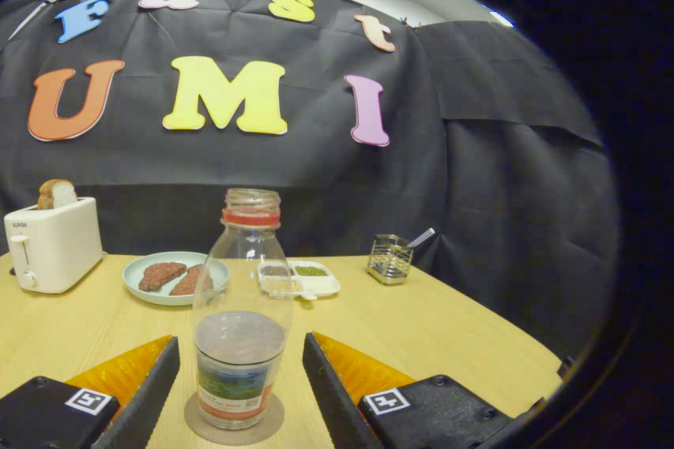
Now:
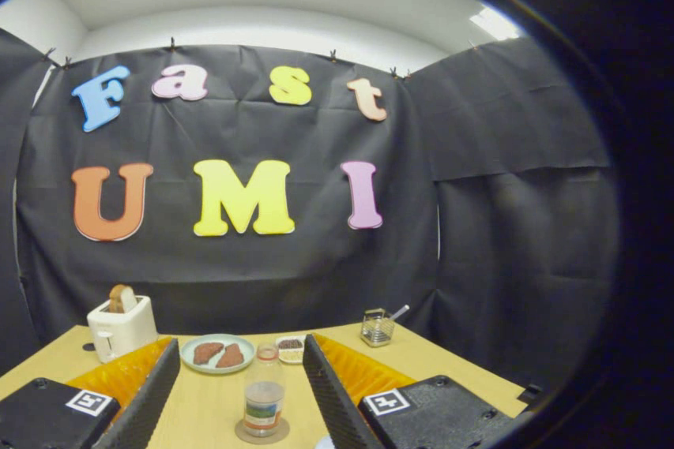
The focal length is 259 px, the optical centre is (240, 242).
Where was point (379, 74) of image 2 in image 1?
[389, 19]
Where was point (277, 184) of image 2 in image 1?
[269, 83]
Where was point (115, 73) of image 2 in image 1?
out of view
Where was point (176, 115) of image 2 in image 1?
[160, 21]
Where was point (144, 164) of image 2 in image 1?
[115, 61]
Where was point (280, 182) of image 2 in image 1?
[273, 82]
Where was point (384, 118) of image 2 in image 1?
[393, 51]
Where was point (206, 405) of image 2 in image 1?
hidden
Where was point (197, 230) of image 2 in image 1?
[167, 123]
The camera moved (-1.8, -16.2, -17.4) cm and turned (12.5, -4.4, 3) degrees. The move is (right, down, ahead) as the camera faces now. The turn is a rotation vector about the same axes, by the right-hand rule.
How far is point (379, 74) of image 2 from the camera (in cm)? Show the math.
Match in image 1: (389, 19)
Lens distortion: too large to triangulate
Depth ≈ 101.1 cm
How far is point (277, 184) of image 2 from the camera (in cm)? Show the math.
Match in image 1: (269, 83)
Lens distortion: too large to triangulate
Depth ≈ 91.3 cm
